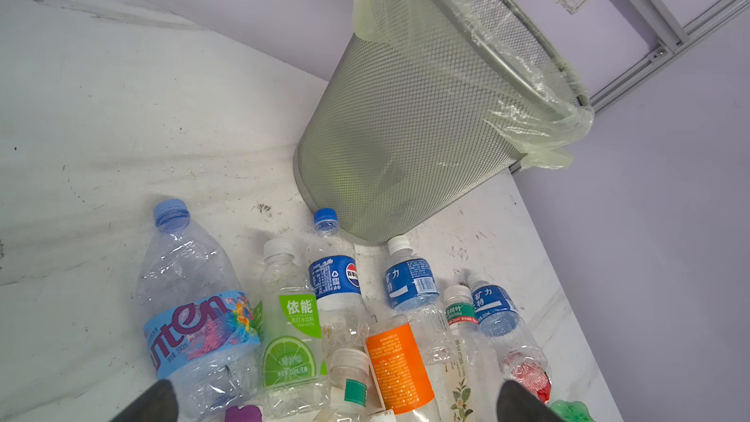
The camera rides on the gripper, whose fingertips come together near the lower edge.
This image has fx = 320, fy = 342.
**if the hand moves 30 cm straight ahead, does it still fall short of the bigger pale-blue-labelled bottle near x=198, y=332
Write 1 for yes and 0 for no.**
0

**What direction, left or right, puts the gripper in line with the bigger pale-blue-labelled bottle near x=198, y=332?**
From the hand's current position, the bigger pale-blue-labelled bottle near x=198, y=332 is to the left.

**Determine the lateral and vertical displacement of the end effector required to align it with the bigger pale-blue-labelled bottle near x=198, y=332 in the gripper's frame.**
The alignment correction needed for the bigger pale-blue-labelled bottle near x=198, y=332 in the tool frame is 11.3 cm to the left and 10.6 cm down.

